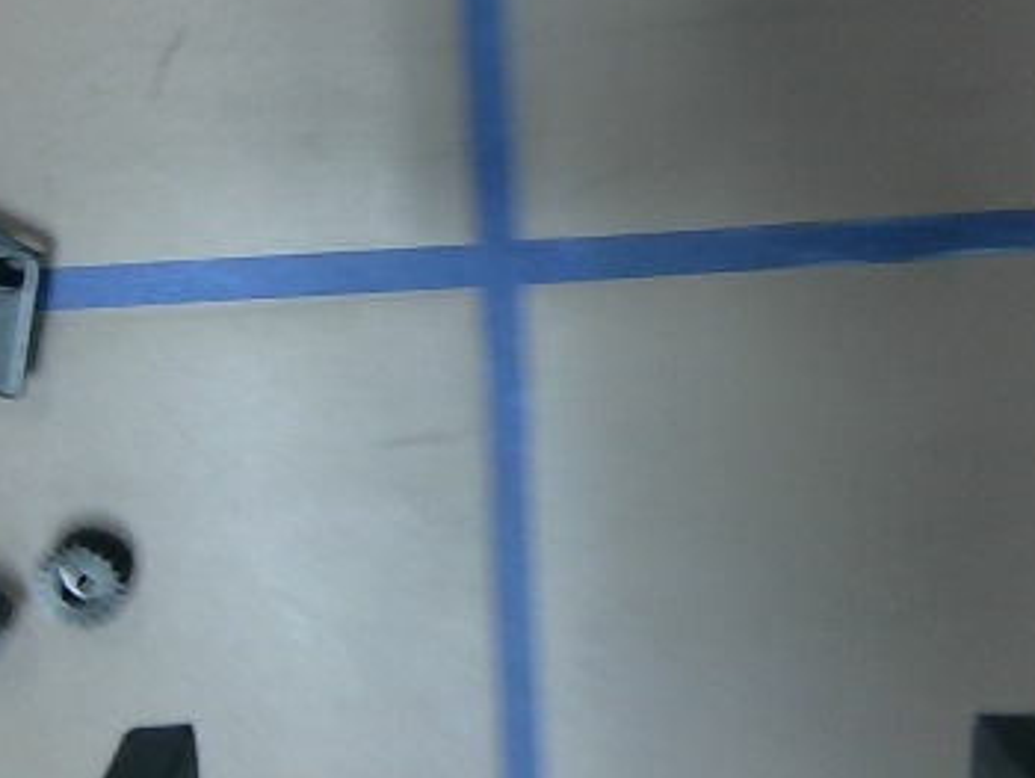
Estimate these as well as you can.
Looking at the picture, what's the actual width of the small black toothed bearing gear @ column 87, row 572?
~2.4 centimeters

